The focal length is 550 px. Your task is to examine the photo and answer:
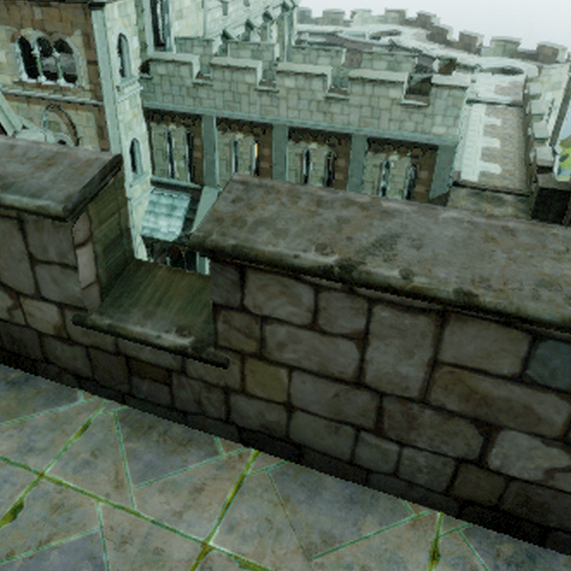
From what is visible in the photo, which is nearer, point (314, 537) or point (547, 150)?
point (314, 537)

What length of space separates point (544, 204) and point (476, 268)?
23.6 meters

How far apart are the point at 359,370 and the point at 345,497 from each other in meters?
0.99

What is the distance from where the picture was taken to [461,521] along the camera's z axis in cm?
355

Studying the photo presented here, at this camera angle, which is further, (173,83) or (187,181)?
(187,181)

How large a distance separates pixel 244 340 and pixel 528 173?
27883mm

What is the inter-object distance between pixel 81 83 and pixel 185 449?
20.7m

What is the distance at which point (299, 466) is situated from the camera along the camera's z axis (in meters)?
3.78

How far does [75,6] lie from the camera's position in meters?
19.1

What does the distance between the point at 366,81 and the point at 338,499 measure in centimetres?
1863

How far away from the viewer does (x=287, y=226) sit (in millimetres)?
3011

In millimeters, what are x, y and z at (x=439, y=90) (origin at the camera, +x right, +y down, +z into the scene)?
(5271, -6851, 19344)

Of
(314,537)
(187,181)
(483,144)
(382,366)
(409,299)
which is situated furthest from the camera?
(483,144)

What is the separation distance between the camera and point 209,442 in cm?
389

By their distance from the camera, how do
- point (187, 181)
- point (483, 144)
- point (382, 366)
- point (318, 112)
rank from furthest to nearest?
1. point (483, 144)
2. point (187, 181)
3. point (318, 112)
4. point (382, 366)

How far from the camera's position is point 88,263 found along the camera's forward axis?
3.50 metres

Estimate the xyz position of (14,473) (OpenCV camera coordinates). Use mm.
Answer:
(-1800, 1233, 3596)

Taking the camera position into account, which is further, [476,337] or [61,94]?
[61,94]

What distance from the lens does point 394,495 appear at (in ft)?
12.0

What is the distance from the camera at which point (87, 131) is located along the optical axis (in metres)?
22.1

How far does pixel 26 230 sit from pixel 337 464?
98.2 inches

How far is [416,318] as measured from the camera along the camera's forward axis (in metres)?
2.82

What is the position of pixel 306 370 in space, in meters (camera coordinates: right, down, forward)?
(0.11, 0.48, 3.30)
